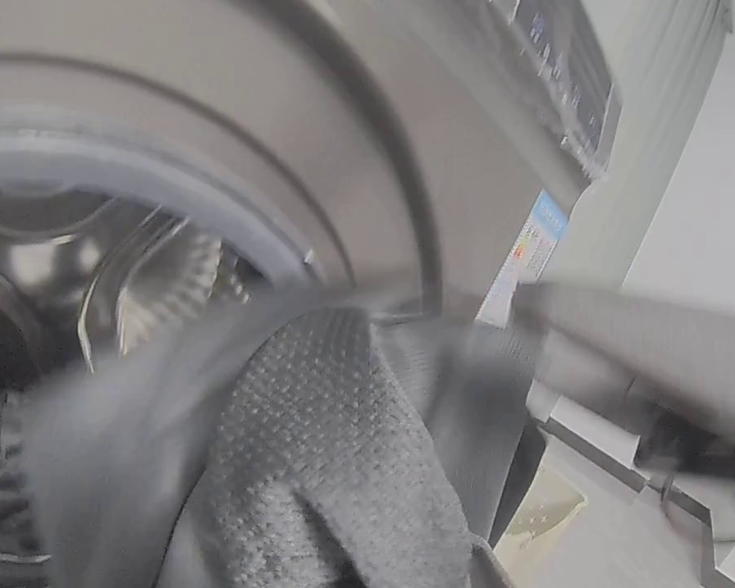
<question>How far does the camera sit from the surface at (628,198)? I need it in metres.</question>
<answer>Around 1.77m.</answer>
<question>Is it the case that the surface at (300,168) is closer to the camera than the surface at (692,151)?</question>
<answer>yes</answer>
<question>Find the depth of the surface at (603,554). I need it in metres.</question>
<answer>Its depth is about 1.18m.</answer>
<question>How much more depth does the surface at (660,10) have than the surface at (365,133)? I need it in metres.</question>
<answer>Approximately 1.09m.</answer>
<question>How far does the surface at (709,66) sit from the surface at (660,10)? I need it in metres.</question>
<answer>~1.11m</answer>
